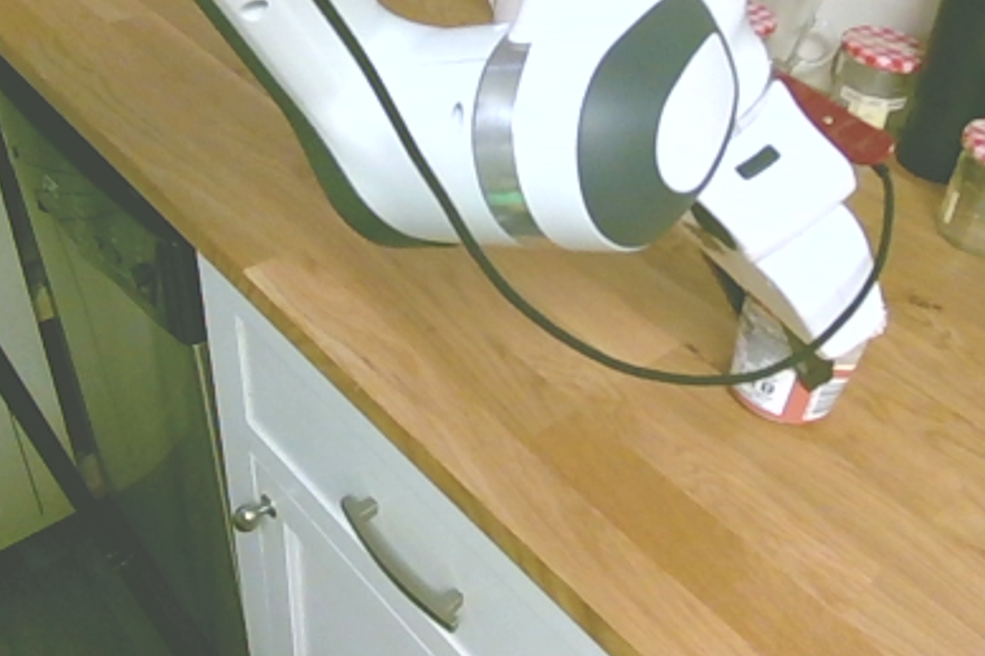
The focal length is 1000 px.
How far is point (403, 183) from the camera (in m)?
0.416
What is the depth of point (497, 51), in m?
0.390
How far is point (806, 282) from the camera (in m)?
0.459
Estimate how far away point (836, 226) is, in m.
0.459
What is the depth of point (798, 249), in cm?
45.9
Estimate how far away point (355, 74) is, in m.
0.416
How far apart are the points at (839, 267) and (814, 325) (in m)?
0.030
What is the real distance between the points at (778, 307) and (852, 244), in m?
0.067
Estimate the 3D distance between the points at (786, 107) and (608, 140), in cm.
14.7
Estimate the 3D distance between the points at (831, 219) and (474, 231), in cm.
16.8
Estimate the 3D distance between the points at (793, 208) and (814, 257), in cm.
2.8
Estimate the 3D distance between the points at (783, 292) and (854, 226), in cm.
4.4
